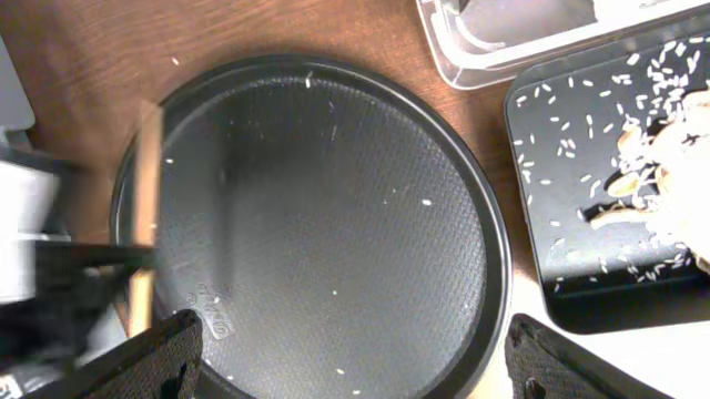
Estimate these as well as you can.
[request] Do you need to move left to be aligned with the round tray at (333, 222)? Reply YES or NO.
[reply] YES
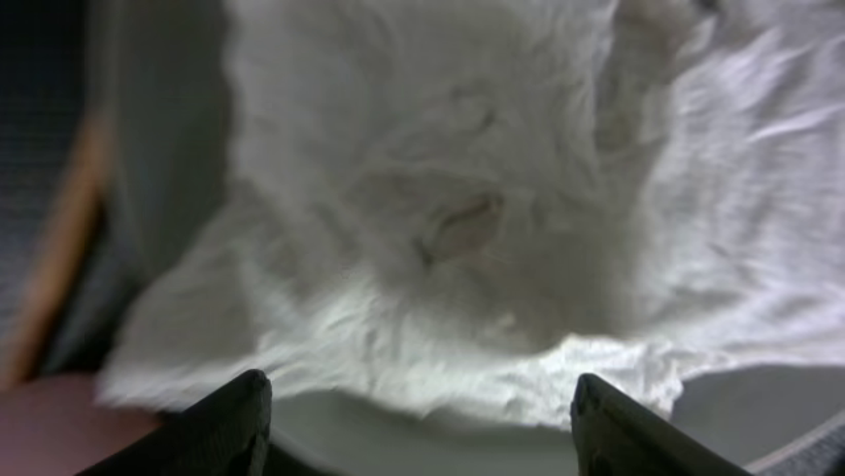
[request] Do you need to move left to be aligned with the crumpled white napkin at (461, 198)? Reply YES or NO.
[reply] NO
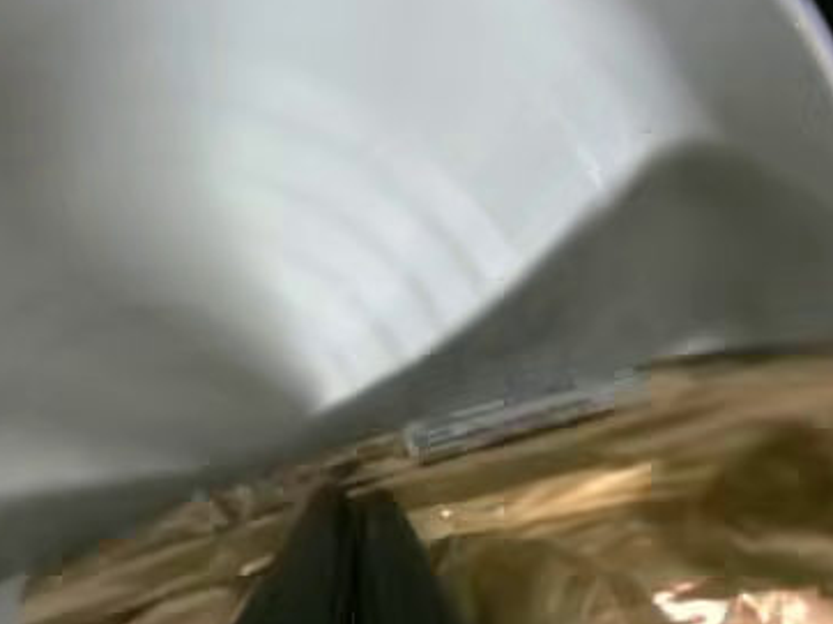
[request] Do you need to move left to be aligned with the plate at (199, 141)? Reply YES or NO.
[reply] YES
